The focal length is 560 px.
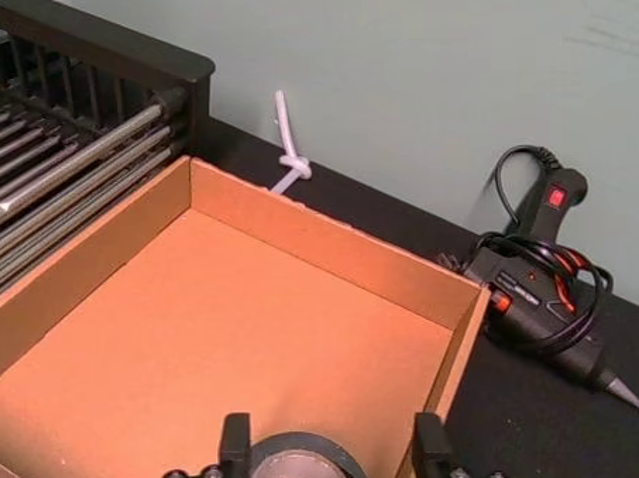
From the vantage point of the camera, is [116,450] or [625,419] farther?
[625,419]

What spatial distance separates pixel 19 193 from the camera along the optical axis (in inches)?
9.79

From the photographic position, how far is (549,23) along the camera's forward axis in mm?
318

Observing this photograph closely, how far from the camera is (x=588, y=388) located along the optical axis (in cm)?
31.7

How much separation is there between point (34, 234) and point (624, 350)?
1.139 feet

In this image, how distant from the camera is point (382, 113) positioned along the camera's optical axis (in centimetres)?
39.6

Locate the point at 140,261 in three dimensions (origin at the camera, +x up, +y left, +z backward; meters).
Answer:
(-0.014, 0.108, -0.335)

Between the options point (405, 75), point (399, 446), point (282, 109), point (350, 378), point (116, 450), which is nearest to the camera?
point (116, 450)

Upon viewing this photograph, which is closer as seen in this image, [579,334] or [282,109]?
[579,334]

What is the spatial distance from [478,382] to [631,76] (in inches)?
7.54

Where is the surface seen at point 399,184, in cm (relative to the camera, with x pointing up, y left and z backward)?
(4.1, -6.0, -42.2)

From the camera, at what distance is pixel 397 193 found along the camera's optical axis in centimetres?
42.8

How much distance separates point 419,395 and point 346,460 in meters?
0.070

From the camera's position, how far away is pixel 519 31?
328 mm

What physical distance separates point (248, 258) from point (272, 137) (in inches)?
5.36

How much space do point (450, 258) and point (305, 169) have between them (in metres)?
0.130

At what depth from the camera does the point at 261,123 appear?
449 millimetres

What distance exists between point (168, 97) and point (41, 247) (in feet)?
0.361

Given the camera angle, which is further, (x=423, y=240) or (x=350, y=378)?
(x=423, y=240)

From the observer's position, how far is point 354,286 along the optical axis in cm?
34.7

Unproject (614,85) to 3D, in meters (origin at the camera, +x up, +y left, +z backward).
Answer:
(0.088, -0.168, -0.321)

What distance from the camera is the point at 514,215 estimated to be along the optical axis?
37.1 cm

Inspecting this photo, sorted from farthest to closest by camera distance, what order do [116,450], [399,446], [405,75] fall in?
1. [405,75]
2. [399,446]
3. [116,450]
